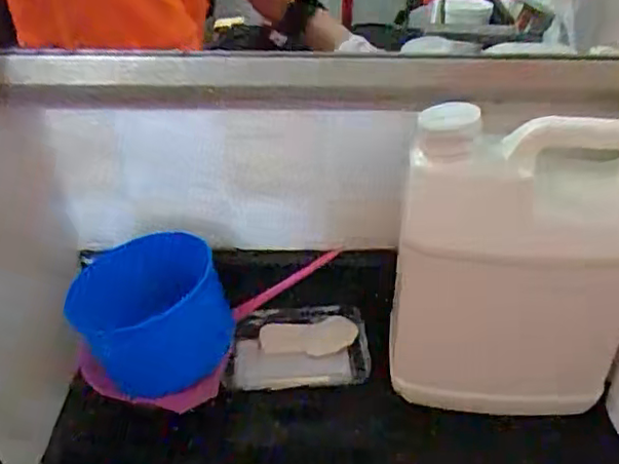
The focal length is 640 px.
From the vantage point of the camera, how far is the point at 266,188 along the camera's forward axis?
1.676 ft

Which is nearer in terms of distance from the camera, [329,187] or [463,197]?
[463,197]

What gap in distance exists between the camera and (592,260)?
39.0cm

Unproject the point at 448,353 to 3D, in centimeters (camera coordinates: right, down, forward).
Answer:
(9.8, 8.6, 45.2)

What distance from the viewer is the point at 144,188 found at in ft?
1.64

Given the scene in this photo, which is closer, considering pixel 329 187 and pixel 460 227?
pixel 460 227

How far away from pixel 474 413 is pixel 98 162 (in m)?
0.34

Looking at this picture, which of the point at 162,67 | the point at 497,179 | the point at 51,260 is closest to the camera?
the point at 497,179

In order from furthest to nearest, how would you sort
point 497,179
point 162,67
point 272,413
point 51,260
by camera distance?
point 51,260
point 272,413
point 162,67
point 497,179

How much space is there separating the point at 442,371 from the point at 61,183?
32.1 cm

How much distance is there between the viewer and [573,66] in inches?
16.57

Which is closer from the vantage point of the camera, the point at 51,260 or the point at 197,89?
the point at 197,89

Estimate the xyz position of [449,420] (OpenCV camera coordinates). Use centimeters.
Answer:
(10.5, 14.2, 47.8)

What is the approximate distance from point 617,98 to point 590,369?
18.9 cm

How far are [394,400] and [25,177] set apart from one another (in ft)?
1.08

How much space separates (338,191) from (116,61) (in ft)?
0.62

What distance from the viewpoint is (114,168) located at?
491mm

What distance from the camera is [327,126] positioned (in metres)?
0.48

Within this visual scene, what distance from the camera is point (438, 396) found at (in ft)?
1.55

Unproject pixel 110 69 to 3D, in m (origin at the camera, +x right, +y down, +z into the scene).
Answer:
(-0.132, -0.108, 0.436)

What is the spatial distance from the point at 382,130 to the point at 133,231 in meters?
0.21

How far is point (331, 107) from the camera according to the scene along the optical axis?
0.46 m

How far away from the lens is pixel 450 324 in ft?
1.44
